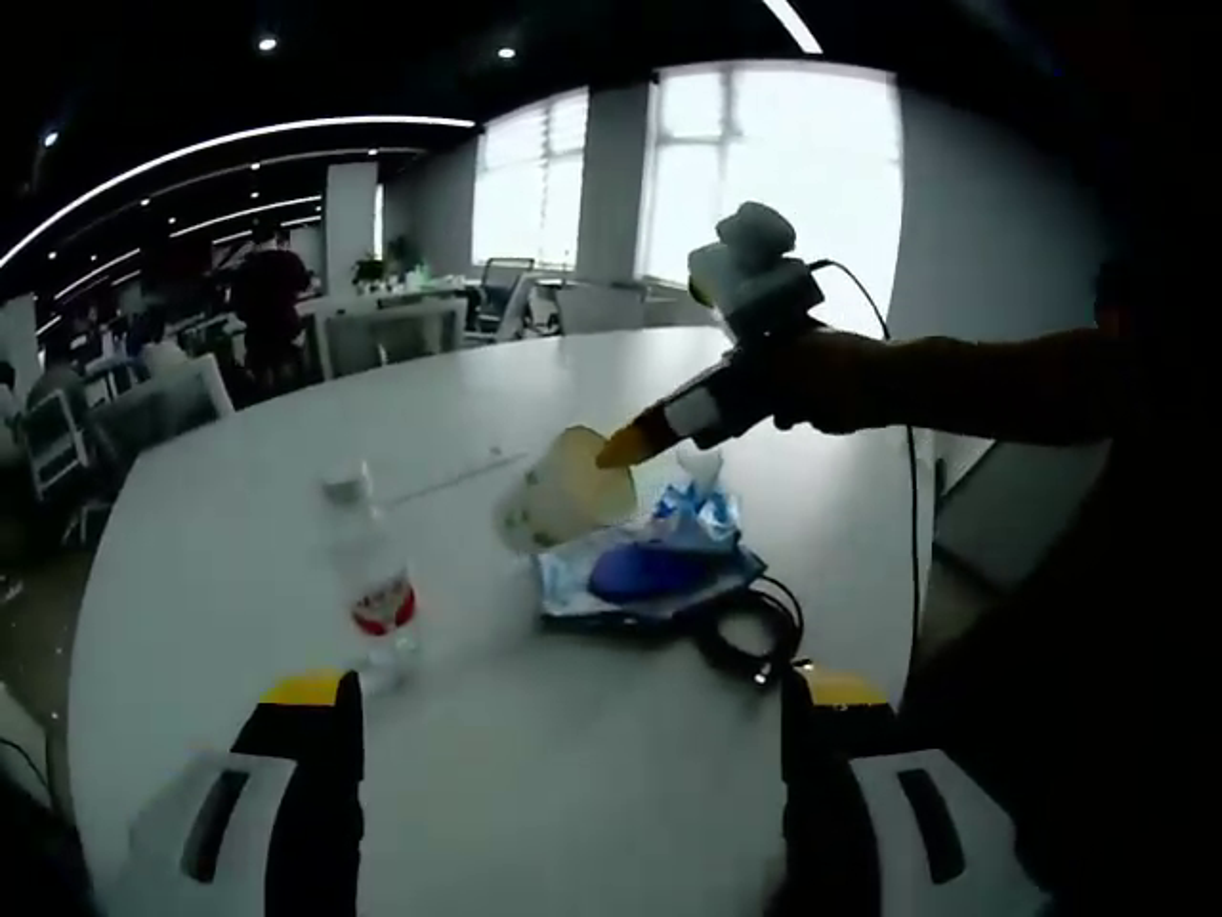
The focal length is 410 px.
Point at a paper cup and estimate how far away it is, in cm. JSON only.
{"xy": [566, 497], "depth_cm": 22.3}
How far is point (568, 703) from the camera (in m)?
0.267
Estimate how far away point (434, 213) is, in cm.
413.6
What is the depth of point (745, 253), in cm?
16.9
